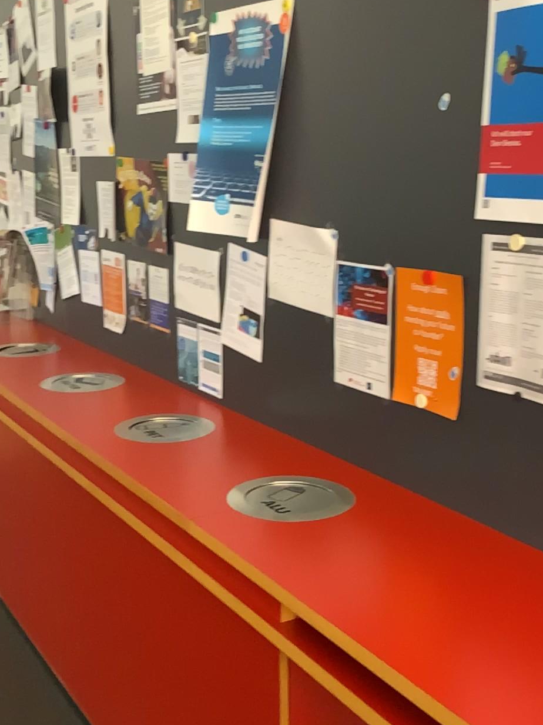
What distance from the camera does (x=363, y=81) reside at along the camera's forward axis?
2050 millimetres

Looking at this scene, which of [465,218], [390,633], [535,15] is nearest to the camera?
[390,633]

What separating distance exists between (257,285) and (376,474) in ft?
2.14

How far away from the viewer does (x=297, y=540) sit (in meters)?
1.84

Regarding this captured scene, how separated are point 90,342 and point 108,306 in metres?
0.22

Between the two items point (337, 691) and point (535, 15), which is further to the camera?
point (535, 15)

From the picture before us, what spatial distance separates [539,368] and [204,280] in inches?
50.6

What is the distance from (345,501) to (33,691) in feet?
4.62

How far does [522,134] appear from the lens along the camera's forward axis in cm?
168

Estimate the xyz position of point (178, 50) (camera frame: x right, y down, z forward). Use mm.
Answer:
(-277, -929, 2798)

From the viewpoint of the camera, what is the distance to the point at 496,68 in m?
1.71

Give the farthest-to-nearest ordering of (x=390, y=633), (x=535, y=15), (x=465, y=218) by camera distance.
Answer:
(x=465, y=218), (x=535, y=15), (x=390, y=633)

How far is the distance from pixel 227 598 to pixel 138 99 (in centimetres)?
182

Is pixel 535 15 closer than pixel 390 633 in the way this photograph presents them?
No

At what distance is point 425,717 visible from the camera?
1.34 meters

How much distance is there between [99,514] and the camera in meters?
2.37

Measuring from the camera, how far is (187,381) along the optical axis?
2941 millimetres

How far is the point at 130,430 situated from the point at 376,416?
2.37 feet

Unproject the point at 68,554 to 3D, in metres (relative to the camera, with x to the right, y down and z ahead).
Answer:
(-0.57, 0.54, 2.64)

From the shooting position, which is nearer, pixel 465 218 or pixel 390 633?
pixel 390 633

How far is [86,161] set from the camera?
3.50 meters

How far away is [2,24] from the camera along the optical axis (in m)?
4.18

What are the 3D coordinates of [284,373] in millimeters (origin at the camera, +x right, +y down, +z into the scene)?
(33, 28, 2463)
